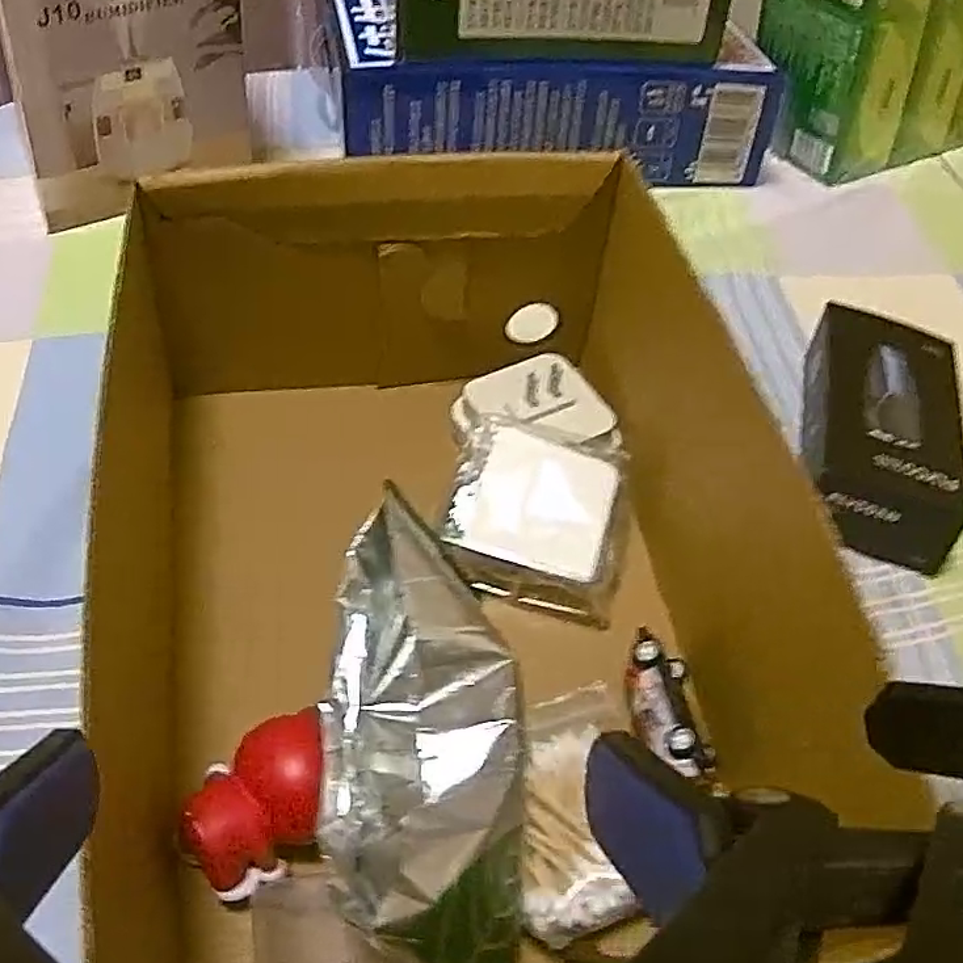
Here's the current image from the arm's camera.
If I flick the cardboard box at pixel (680, 120) sideways toward whichever left-or-right border of the image is closest, does it go left or right?
Answer: Right
Turning the camera which way, left or right, would fail to move the cardboard box at pixel (680, 120) toward the centre of the frame?
Answer: Left
